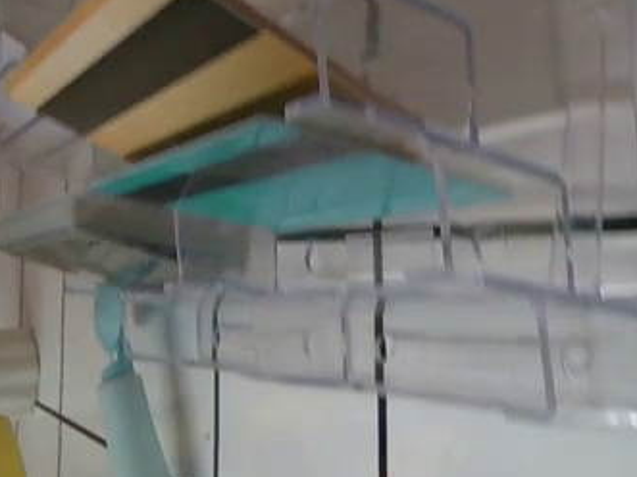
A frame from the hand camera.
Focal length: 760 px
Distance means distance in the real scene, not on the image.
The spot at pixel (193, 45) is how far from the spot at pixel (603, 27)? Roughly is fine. 9 centimeters.
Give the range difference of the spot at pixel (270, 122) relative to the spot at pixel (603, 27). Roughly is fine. -4 centimeters.
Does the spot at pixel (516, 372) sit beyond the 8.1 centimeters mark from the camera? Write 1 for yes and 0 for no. 1
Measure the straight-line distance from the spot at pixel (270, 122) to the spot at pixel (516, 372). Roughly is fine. 9 centimeters.
